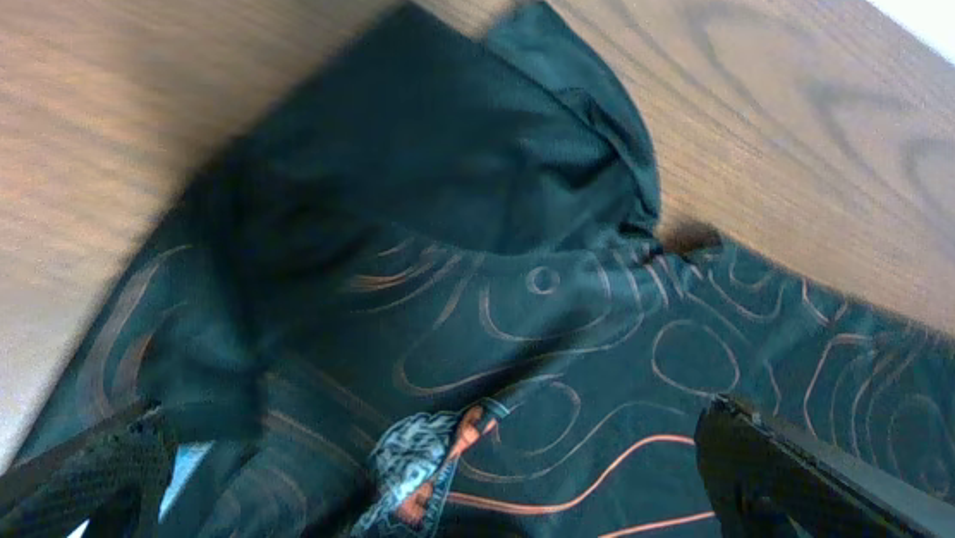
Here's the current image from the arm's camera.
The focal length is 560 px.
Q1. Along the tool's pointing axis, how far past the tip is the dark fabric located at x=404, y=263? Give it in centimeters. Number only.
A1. 14.8

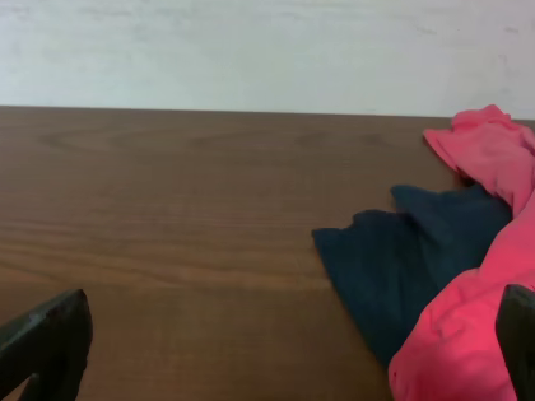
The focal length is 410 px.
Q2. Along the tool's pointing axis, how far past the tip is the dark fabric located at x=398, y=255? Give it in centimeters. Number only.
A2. 20.0

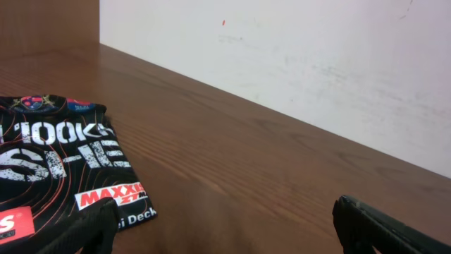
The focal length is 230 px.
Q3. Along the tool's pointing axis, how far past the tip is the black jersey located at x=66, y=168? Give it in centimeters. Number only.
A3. 13.3

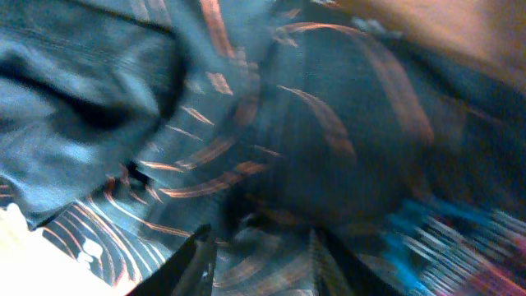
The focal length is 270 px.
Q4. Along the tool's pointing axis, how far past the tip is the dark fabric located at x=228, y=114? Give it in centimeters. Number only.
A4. 2.5

